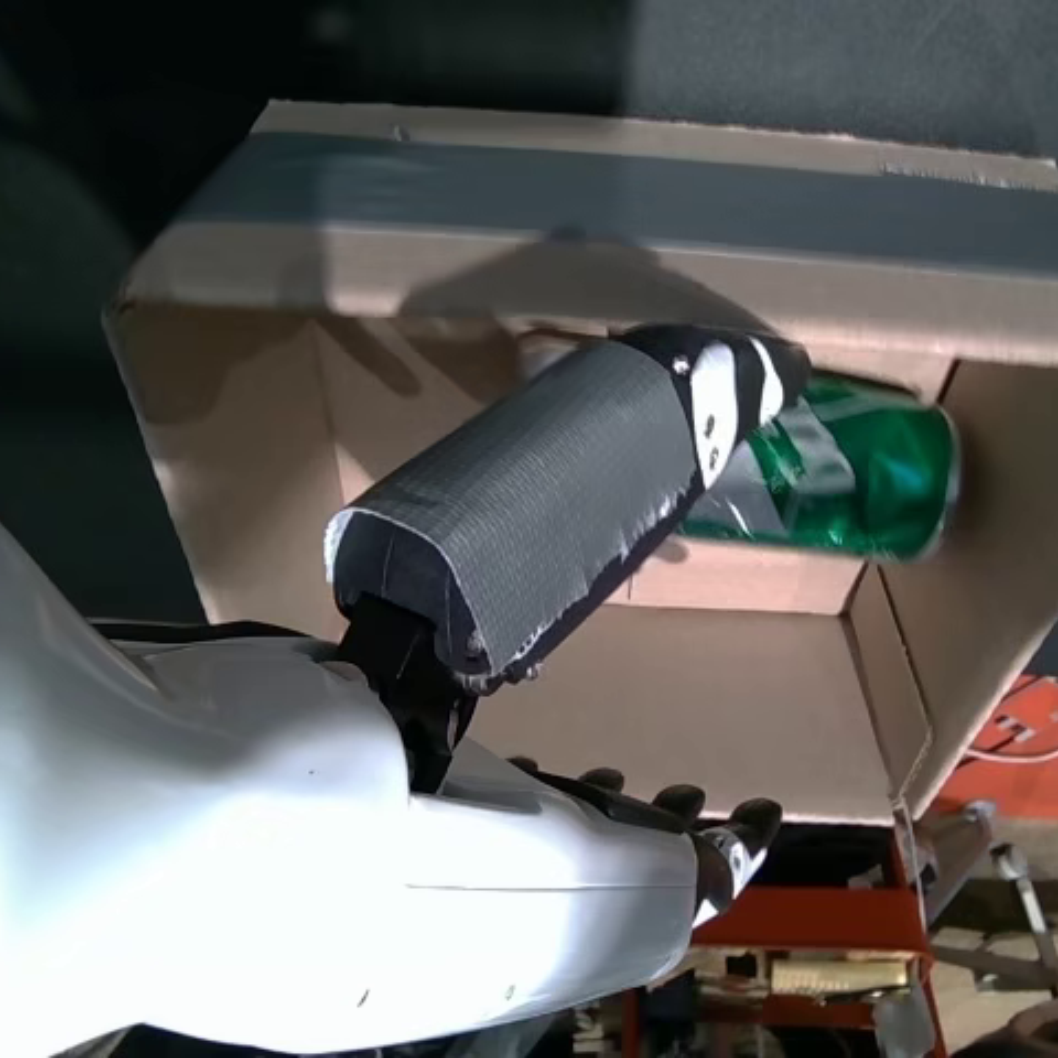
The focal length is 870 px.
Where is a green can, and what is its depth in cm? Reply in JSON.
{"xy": [854, 472], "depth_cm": 25.1}
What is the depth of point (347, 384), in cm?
28.4
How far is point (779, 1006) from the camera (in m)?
1.258
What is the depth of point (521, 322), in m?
0.168
